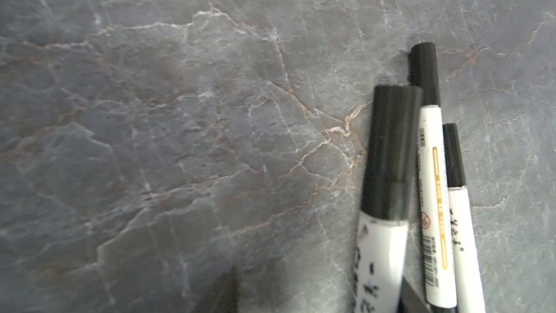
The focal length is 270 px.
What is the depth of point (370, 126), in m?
0.141
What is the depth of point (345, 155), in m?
0.132
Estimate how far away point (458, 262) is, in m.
0.153
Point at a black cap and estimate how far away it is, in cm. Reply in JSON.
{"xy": [423, 56], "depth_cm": 15.2}
